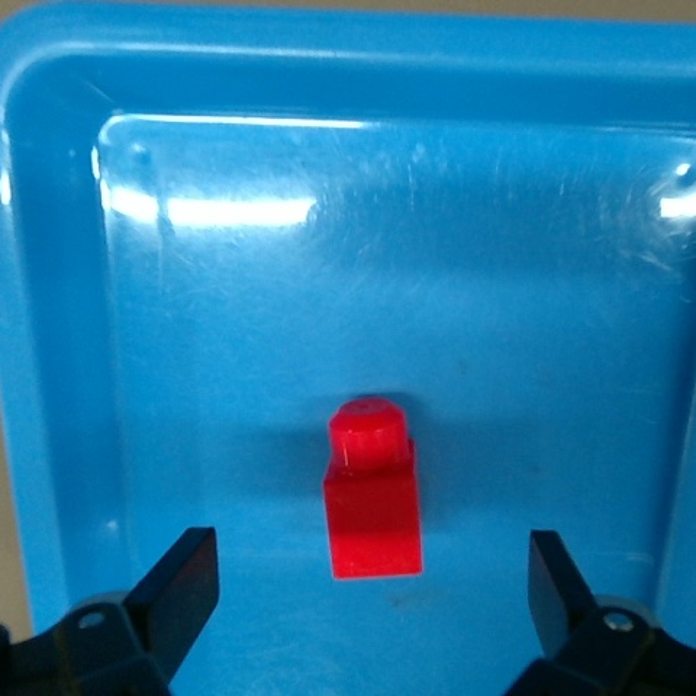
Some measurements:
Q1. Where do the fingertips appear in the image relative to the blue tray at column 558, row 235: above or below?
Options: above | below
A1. below

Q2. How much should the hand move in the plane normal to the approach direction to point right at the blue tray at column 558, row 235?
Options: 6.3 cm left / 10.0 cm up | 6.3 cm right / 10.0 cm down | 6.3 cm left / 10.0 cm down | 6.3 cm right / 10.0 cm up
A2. 6.3 cm right / 10.0 cm up

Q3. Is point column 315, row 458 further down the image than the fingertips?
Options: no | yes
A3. no

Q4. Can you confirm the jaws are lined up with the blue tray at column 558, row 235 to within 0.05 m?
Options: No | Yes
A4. No

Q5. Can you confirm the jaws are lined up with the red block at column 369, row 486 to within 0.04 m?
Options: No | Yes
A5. Yes

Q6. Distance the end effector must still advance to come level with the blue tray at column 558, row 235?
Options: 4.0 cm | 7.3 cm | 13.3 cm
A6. 4.0 cm

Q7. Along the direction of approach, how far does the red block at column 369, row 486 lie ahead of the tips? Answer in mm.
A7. 19 mm.

